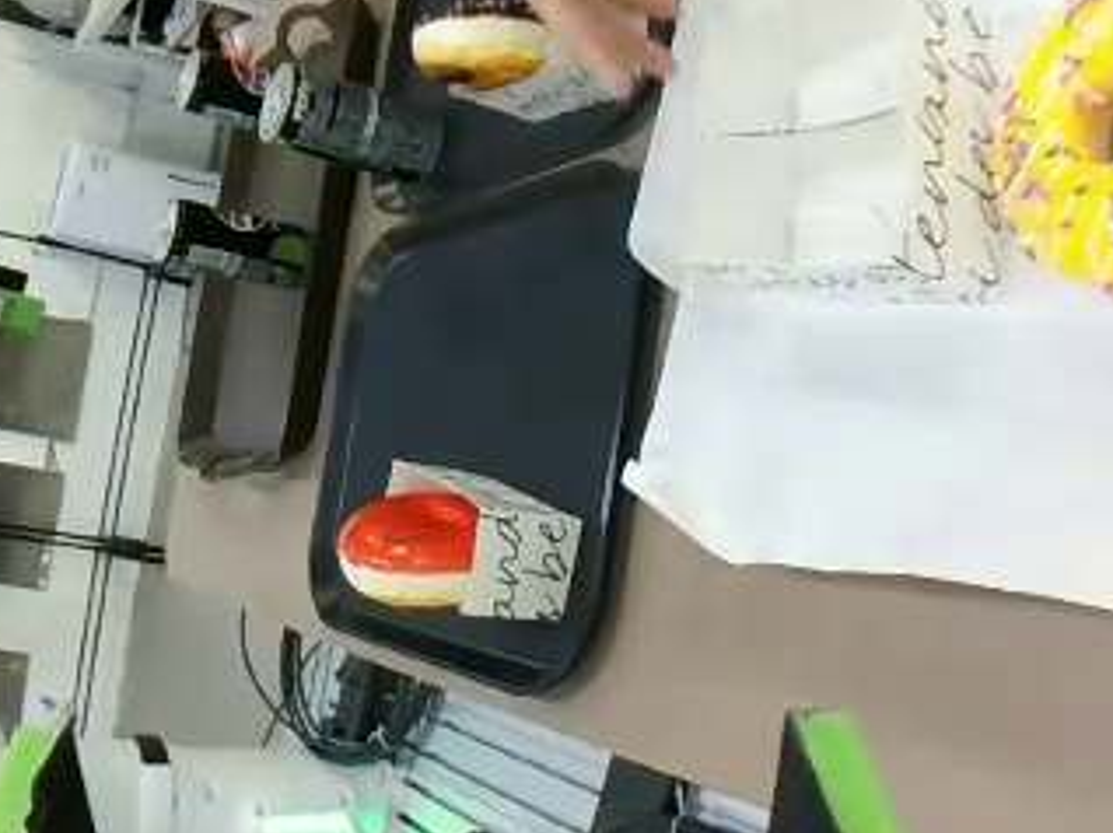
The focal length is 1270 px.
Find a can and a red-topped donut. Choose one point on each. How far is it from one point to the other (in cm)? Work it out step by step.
Can: at (334, 120), depth: about 75.7 cm
Red-topped donut: at (411, 544), depth: about 59.4 cm
Offset across the image: about 24.0 cm
Depth offset = 75.7 - 59.4 = 16.3 cm
Distance = sqrt(offset across the image^2 + depth offset^2) = sqrt(24.0^2 + 16.3^2) = 29.0 cm
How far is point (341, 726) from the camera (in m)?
1.053
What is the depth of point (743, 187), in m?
0.453
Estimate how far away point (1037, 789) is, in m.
0.345
